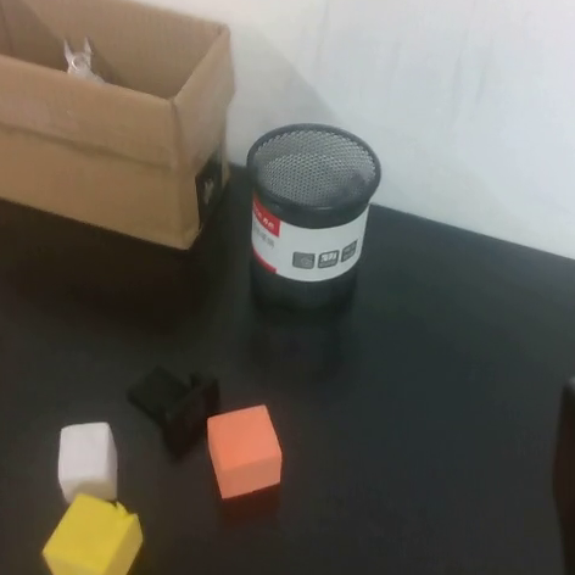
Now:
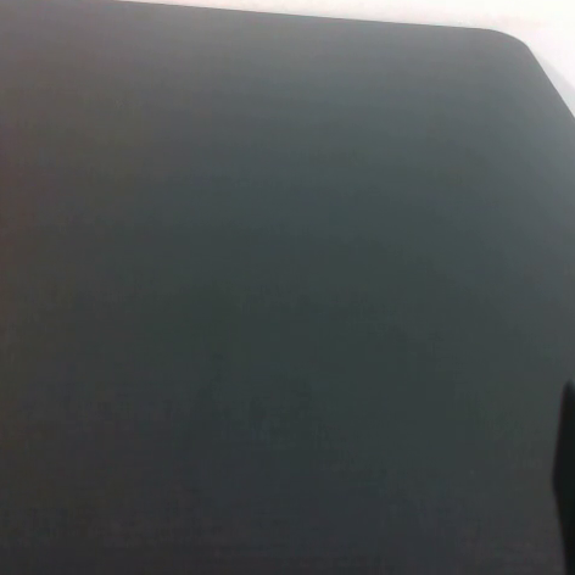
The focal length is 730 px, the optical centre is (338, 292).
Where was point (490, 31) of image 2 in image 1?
out of view
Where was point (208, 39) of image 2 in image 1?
[542, 314]
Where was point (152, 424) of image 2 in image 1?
out of view
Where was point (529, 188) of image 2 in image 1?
out of view
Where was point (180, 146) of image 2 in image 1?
[501, 452]
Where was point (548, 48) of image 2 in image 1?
out of view
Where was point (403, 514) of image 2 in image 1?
out of view
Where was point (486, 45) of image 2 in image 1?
out of view
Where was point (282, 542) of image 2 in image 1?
out of view
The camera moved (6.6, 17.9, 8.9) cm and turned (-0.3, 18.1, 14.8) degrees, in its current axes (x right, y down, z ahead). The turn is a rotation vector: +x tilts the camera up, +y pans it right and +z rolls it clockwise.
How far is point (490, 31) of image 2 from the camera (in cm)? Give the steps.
Same point in image 1: out of view, so can't triangulate
Depth ≈ 65.0 cm
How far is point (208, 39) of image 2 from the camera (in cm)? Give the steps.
Same point in image 1: (542, 314)
Lens distortion: small
Corrected for the turn = (542, 314) rotated by (0.3, -18.1, -14.8) degrees = (307, 288)
Parallax in y = 288 - 39 = 249 px
Pixels from centre = 288 - 292 = -4 px
Depth = (focal length × move down - pixels from centre × move ahead) / parallax = (730 × 17.9 - (-4) × 8.9) / 249 = (13067 - (-35.6)) / 249 = 13102.6 / 249 = 52.6 cm
